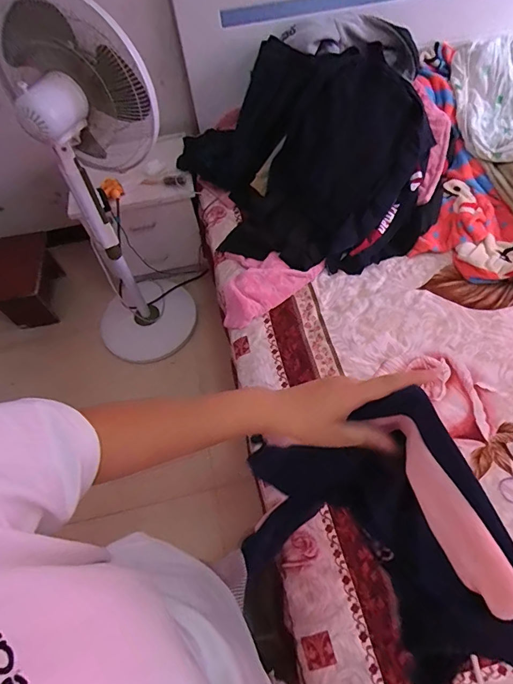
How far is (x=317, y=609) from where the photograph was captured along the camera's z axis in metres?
0.869

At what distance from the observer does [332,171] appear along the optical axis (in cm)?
135.0

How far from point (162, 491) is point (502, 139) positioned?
1731 millimetres

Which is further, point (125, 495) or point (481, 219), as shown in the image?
point (125, 495)

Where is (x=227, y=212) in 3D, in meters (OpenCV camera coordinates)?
(-0.106, -0.470, 1.491)

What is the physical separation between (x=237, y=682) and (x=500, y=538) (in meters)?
0.278

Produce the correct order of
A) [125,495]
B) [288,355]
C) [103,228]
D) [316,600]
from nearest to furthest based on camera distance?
[316,600], [288,355], [103,228], [125,495]

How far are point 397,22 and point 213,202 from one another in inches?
36.14

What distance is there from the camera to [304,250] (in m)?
1.307

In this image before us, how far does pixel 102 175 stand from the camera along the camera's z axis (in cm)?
150.1

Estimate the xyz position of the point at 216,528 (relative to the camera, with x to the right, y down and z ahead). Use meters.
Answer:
(-0.144, 0.683, 1.530)

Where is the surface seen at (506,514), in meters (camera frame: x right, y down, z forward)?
(0.563, 0.388, 0.914)

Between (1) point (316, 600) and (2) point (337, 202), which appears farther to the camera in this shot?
(2) point (337, 202)

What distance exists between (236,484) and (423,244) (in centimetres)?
104.7

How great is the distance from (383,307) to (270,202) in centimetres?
51.8

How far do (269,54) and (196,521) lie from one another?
64.95 inches

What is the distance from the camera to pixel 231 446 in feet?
4.842

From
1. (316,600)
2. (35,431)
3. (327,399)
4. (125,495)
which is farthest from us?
(125,495)

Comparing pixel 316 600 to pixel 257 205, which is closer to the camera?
pixel 316 600

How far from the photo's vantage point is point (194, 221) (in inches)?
69.37

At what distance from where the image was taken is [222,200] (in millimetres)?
1485

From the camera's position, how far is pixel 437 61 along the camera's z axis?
1.520 m

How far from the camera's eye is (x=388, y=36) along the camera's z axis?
1.457 meters
